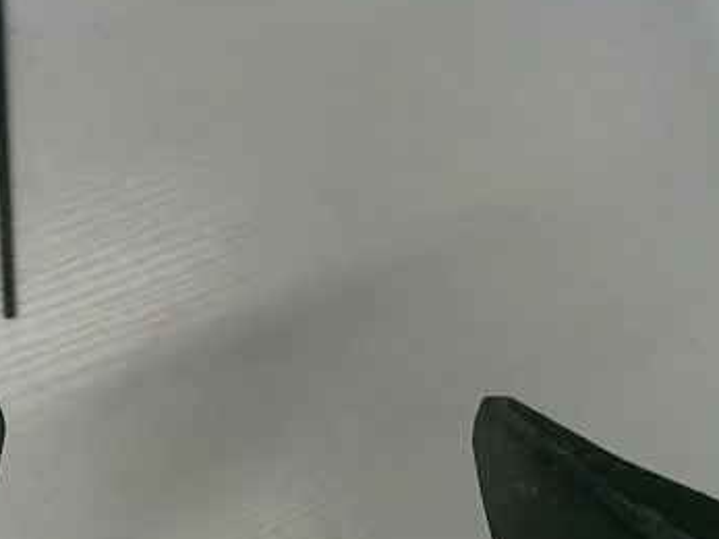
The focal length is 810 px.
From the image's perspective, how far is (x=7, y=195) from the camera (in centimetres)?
28.8

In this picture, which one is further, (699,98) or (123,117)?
(699,98)

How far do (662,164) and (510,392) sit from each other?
0.370ft

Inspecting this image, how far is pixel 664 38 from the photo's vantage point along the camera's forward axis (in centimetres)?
35.1

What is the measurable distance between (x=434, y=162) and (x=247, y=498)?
0.149 metres

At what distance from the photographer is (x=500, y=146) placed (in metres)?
0.333

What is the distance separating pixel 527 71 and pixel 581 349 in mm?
113

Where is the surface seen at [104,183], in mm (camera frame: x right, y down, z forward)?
(-96, -32, 297)

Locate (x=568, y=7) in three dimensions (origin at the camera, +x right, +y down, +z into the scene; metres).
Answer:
(0.083, -0.105, 0.343)

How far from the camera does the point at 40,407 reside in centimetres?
28.7

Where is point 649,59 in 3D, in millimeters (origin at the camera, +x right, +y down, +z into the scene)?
(117, -85, 349)

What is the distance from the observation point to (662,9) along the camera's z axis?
352 mm

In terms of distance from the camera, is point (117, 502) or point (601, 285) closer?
point (117, 502)

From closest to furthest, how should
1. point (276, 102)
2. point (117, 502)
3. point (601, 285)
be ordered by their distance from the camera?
point (117, 502), point (276, 102), point (601, 285)

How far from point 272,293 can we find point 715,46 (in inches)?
8.31

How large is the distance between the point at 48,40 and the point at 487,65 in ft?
0.559

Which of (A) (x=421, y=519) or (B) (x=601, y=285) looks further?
(B) (x=601, y=285)

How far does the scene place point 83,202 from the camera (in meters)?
0.295

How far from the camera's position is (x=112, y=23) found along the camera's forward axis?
302mm

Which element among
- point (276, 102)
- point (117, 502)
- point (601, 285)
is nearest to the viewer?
point (117, 502)

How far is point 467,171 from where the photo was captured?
0.329 m

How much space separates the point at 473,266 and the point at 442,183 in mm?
35

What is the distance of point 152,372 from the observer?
29.7 cm
